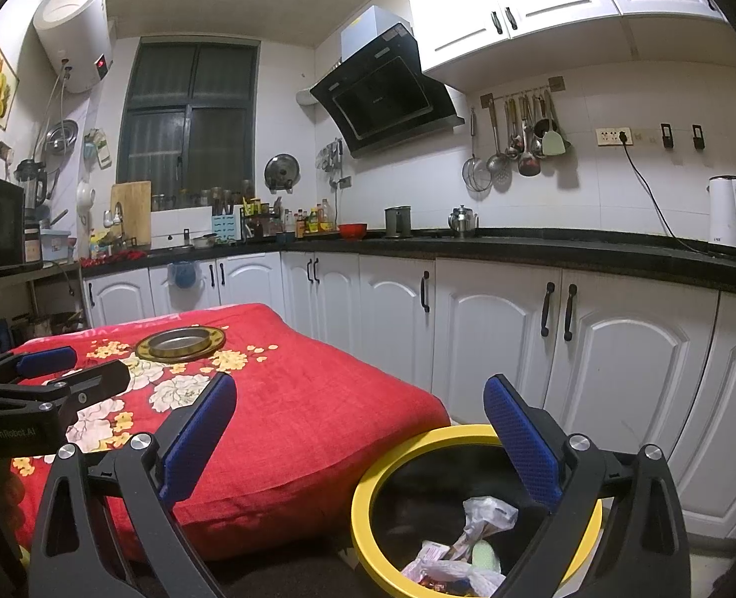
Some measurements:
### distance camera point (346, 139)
Around 186.8 cm.

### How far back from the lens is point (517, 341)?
Around 70.6 cm.

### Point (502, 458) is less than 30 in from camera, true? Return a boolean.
True

